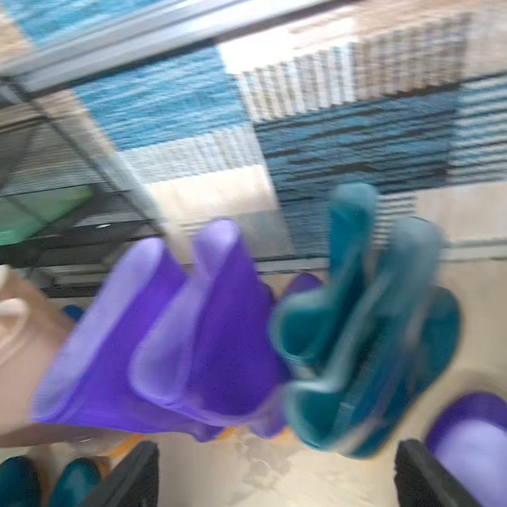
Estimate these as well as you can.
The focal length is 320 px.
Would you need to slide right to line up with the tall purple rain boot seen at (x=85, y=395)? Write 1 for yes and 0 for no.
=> 0
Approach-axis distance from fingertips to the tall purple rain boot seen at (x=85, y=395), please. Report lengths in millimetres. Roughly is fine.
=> approximately 130 millimetres
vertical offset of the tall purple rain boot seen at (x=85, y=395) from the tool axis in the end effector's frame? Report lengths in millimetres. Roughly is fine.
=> down: 106 millimetres
